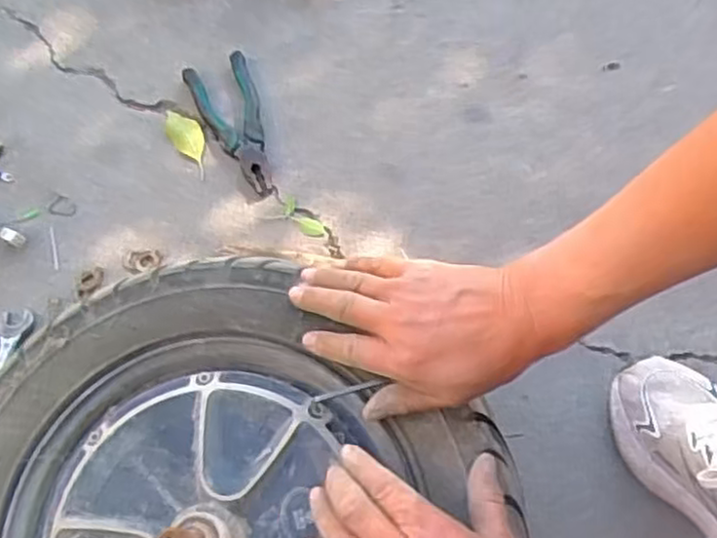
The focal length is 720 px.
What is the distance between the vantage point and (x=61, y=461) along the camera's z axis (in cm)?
48.7

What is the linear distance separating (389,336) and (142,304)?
0.597 feet

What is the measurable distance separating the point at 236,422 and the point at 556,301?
0.223 metres

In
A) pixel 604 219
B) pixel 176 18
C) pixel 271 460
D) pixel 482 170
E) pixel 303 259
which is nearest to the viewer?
pixel 604 219

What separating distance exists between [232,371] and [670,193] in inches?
11.94

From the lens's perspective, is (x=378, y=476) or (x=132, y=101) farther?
(x=132, y=101)

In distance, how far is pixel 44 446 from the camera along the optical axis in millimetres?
483

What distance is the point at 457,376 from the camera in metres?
0.438

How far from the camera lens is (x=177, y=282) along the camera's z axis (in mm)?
512

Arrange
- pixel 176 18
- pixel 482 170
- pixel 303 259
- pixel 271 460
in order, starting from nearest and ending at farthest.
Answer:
pixel 271 460, pixel 303 259, pixel 482 170, pixel 176 18

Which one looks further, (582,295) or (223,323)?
(223,323)

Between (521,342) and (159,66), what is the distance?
1.955 ft

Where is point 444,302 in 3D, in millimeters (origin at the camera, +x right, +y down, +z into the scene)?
(53, 21, 442)

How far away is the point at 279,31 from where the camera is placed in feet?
2.769

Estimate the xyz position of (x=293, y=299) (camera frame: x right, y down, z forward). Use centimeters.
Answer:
(-4.4, 2.1, 49.4)

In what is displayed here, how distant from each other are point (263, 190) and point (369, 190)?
11.2cm

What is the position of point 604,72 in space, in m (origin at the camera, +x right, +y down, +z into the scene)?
(0.281, -0.224, 0.821)

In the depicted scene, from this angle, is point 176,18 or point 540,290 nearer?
point 540,290

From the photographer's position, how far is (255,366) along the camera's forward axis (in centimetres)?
51.0

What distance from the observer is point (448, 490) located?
1.500 feet

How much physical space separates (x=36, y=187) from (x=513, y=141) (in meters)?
0.518

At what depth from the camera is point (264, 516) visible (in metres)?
0.458

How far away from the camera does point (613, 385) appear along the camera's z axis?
0.638 m
